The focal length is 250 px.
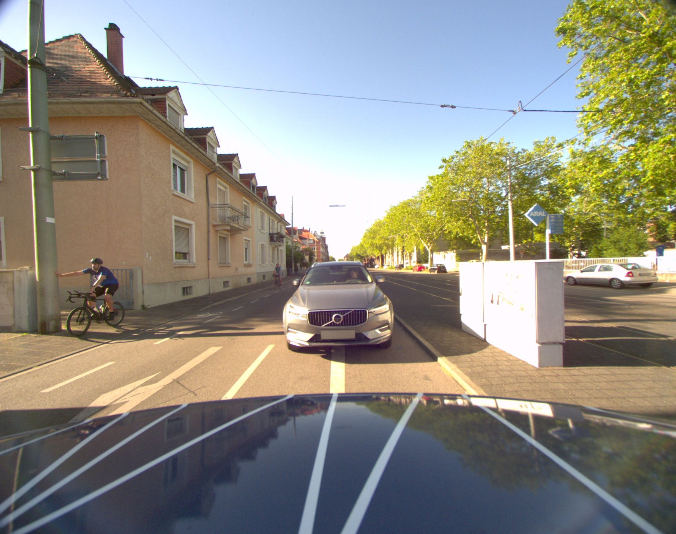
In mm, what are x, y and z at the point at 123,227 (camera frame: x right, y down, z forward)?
(-7886, -1428, 9132)

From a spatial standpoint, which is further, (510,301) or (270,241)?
(270,241)

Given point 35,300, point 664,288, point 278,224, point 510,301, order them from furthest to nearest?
1. point 278,224
2. point 664,288
3. point 35,300
4. point 510,301

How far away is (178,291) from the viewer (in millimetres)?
11209

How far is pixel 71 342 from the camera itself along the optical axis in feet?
18.5

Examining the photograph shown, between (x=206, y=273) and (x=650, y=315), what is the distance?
17.1 m

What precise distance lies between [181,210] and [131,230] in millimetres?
2787

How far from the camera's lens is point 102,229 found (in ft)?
30.0

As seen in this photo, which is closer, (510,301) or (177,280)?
(510,301)

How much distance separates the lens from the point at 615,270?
14006mm

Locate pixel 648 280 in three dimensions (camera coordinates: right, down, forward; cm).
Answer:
(1626, 70, 1327)

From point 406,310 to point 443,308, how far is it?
1.27 metres

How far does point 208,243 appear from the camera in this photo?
1379 cm

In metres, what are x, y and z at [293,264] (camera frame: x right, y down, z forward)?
(-6.89, -0.38, 38.79)

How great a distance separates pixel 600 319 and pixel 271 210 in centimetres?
2458

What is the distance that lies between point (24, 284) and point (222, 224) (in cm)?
911

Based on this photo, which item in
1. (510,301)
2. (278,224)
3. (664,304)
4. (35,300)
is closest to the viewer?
(510,301)

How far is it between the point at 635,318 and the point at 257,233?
22394 millimetres

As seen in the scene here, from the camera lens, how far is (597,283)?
14.9 metres

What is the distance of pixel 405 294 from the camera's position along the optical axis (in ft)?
41.2

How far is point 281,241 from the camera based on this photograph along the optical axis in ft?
92.6

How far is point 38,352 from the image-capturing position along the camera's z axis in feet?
16.9

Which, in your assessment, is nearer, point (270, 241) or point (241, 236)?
point (241, 236)
